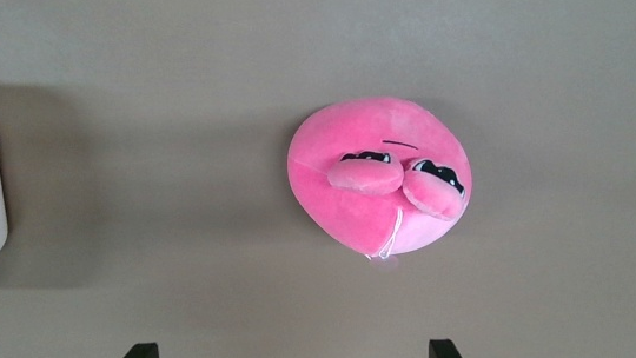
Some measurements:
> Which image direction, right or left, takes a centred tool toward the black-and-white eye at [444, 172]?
right
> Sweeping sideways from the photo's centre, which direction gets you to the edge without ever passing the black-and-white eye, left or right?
left
